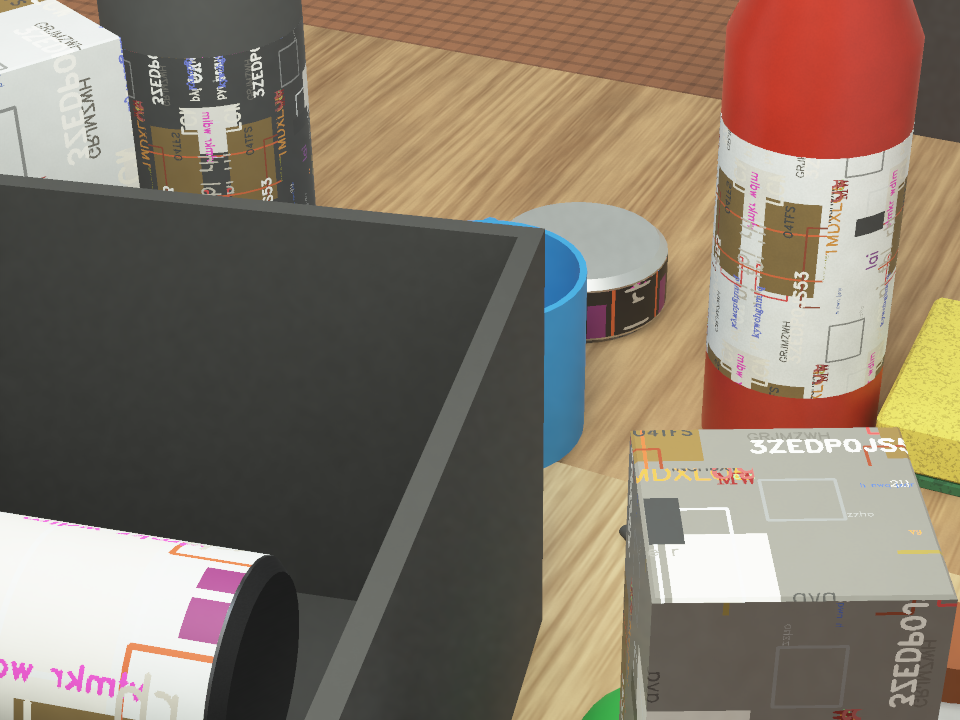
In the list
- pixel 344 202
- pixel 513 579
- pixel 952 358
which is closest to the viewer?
pixel 513 579

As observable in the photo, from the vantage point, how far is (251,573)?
51.3 cm

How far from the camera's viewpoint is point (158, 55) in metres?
0.770

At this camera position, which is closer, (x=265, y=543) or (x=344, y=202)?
(x=265, y=543)

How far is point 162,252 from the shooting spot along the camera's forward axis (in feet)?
2.100

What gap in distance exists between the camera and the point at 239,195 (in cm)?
80.6

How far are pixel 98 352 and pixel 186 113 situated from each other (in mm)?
152

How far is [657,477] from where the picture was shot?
43.7 centimetres

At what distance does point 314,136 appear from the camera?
106.5 cm

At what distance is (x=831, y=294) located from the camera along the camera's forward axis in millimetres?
733

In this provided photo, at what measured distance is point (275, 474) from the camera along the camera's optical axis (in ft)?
2.239

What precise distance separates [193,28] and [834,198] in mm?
272

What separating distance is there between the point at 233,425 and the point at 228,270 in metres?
0.066

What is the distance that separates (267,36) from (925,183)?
40.6cm

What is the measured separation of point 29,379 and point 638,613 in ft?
1.073

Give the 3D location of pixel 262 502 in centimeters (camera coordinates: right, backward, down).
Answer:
(-8.2, -69.1, 5.4)

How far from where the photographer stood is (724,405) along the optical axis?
0.782 meters

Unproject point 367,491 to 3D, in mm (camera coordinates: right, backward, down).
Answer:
(-41, -677, 48)

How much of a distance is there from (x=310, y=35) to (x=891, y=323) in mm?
476

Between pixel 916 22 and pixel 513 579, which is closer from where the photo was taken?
pixel 513 579

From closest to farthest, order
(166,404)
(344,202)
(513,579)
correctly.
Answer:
(513,579) → (166,404) → (344,202)

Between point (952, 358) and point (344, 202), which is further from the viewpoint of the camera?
point (344, 202)

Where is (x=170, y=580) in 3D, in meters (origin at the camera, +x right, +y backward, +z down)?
(-0.086, -0.509, 0.061)
